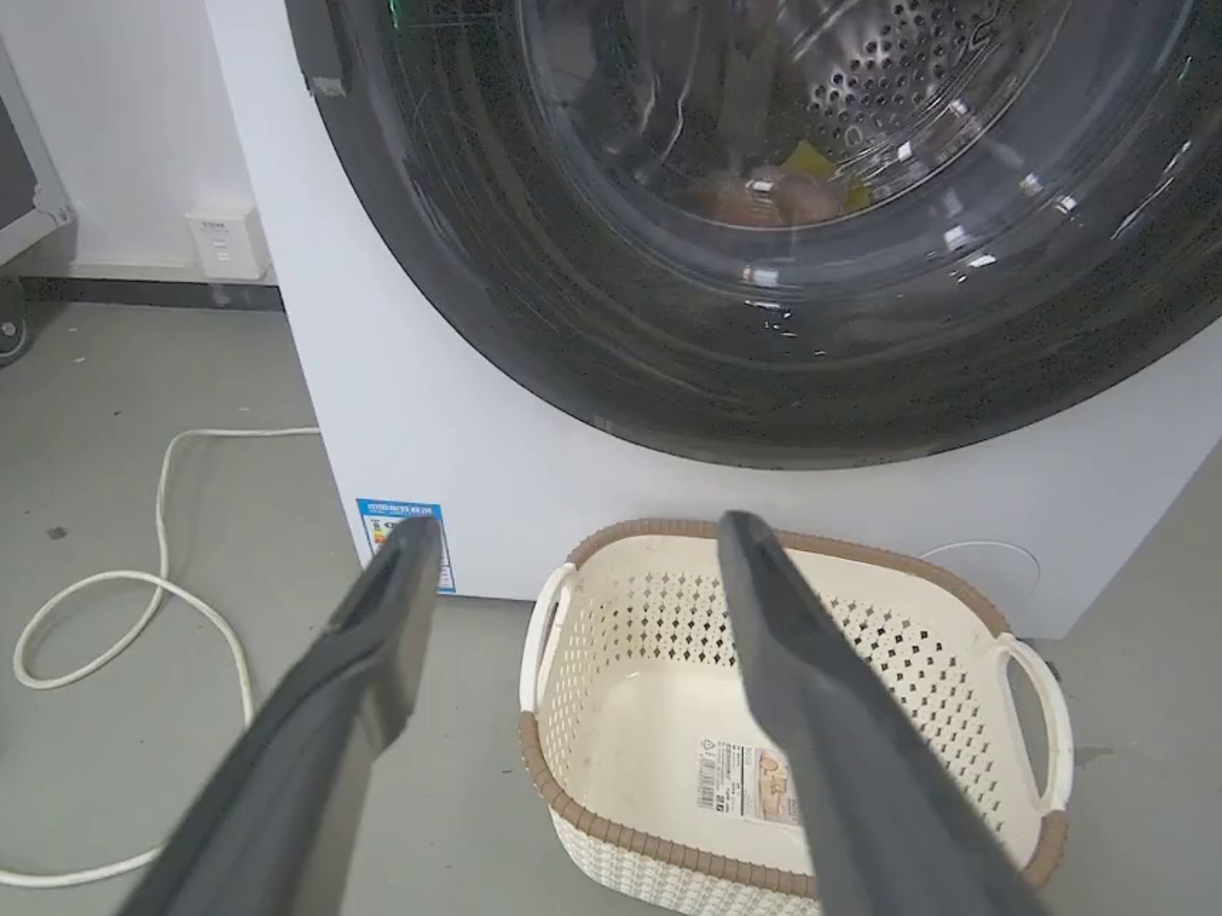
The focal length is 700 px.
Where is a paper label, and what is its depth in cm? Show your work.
Position in the image: (747, 784)
Edge pixels: (744, 818), (755, 747)
Apparent size = sqrt((755 - 744)^2 + (818 - 747)^2) = 72 px
True size ≈ 5.4 cm
Distance from the camera = focal length * true size / apparent size = 700 * 5.4 / 72 = 52.5 cm
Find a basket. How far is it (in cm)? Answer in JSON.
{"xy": [658, 769], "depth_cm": 53.7}
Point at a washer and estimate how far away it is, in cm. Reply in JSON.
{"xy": [860, 268], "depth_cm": 41.9}
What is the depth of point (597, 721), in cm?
56.2
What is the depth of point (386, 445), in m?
0.514
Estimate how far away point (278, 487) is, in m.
0.784
